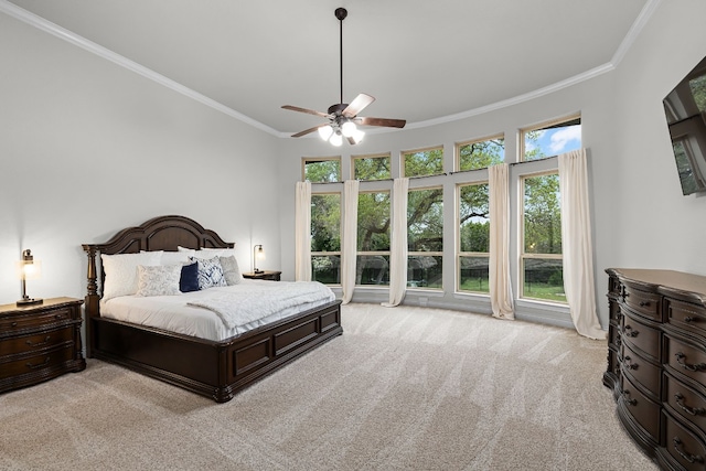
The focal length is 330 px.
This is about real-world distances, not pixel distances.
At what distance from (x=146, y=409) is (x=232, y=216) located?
352 centimetres

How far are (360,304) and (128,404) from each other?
412 centimetres

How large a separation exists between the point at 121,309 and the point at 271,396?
1865 mm

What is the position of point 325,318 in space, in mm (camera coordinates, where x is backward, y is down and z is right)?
(-4172, 1031, -337)

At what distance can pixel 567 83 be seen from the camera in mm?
4566

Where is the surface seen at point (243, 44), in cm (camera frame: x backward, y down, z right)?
(-367, -209, -120)

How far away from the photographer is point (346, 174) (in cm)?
658

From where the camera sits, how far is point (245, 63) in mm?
4070

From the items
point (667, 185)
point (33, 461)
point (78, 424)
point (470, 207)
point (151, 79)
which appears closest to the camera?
point (33, 461)

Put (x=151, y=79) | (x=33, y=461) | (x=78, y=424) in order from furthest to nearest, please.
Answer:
(x=151, y=79), (x=78, y=424), (x=33, y=461)

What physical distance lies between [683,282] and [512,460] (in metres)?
1.47

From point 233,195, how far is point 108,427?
390cm

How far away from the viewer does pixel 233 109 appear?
552cm

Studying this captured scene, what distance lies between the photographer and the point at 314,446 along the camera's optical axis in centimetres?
209

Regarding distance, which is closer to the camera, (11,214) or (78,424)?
(78,424)

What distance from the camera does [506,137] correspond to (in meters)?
5.30

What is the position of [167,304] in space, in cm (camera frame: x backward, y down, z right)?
(-312, 65, -173)

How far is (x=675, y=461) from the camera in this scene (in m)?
1.76

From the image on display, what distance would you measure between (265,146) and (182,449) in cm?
526

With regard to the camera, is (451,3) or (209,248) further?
(209,248)

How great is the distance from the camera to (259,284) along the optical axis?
450 cm

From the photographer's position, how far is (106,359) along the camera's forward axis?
3529 mm

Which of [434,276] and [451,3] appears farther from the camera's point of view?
[434,276]
